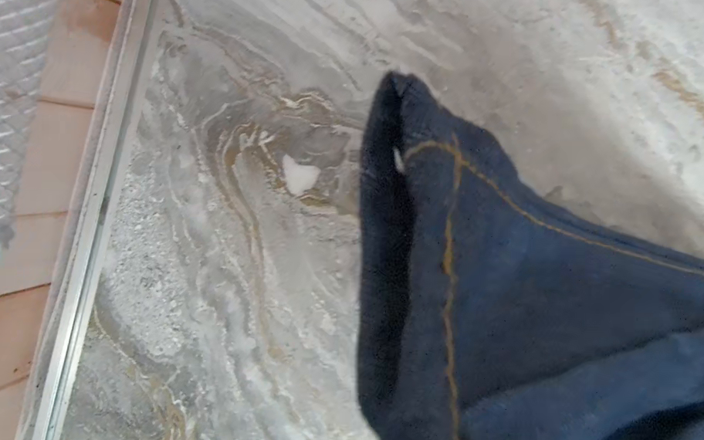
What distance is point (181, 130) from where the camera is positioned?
30.0cm

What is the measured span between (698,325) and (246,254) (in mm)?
227

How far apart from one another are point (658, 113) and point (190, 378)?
0.916ft

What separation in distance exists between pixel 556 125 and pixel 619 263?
6.7cm

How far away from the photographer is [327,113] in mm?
272

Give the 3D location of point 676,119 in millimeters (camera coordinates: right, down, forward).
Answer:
(152, -44, 220)

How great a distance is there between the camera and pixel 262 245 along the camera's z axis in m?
0.292

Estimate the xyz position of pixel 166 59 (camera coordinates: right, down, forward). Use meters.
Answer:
(-0.101, -0.085, 0.299)

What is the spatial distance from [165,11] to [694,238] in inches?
11.65

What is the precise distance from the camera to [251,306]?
298 millimetres

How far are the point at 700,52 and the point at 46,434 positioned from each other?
41.6cm

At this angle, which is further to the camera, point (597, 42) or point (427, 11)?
point (427, 11)

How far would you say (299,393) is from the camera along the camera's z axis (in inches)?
11.60

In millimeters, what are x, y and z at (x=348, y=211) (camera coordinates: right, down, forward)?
(0, -5, 275)

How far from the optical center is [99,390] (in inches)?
13.20

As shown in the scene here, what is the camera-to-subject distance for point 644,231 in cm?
23.0

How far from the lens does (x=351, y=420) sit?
0.287m

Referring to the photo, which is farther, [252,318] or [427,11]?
[252,318]

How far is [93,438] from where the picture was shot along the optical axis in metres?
0.341

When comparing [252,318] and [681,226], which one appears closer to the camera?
[681,226]

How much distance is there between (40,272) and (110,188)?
8.4 centimetres
